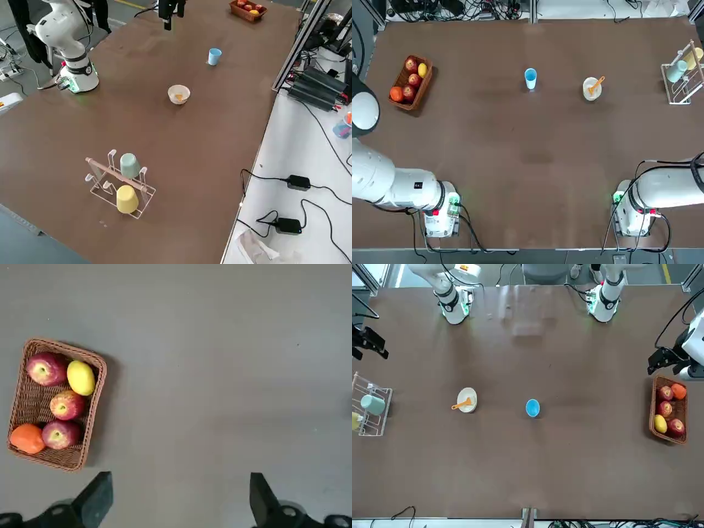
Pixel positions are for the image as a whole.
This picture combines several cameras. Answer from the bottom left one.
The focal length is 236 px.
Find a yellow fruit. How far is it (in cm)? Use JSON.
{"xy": [81, 377], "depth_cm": 54.9}
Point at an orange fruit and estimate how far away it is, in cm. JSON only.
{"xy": [26, 438], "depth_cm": 55.9}
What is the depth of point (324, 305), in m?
0.57
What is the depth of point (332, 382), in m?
0.60
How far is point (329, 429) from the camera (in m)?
0.61
